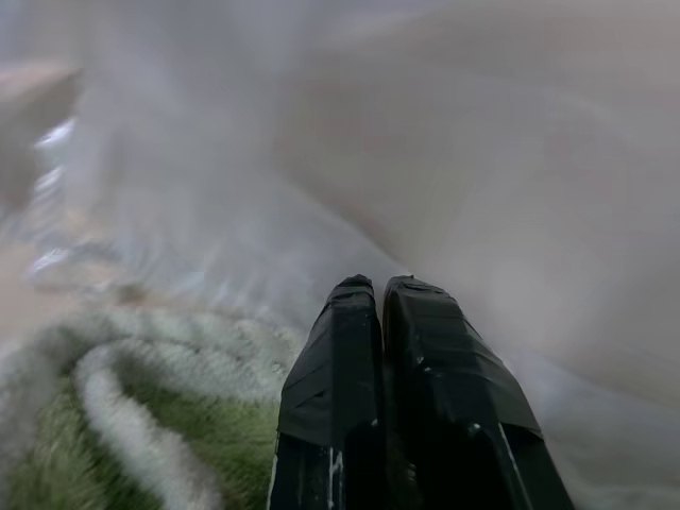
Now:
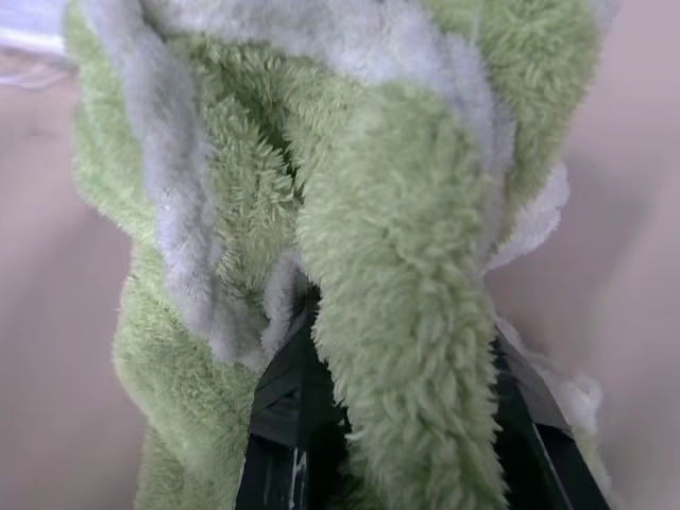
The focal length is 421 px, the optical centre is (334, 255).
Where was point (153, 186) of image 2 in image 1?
moved
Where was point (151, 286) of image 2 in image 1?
moved
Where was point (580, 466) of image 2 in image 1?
on the gripper
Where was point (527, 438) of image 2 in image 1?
on the gripper
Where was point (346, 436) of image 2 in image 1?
moved
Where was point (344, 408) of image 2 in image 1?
moved
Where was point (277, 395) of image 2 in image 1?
on the gripper
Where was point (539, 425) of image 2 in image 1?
on the gripper
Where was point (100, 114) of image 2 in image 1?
moved
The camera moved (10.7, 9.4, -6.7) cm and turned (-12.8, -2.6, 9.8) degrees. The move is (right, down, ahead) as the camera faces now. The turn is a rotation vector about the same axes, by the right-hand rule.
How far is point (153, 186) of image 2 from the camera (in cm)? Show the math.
Match in image 1: it moved, so can't triangulate
Estimated depth ≈ 6.9 cm
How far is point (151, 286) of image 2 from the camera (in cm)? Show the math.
Match in image 1: it moved, so can't triangulate
Estimated depth ≈ 8.2 cm
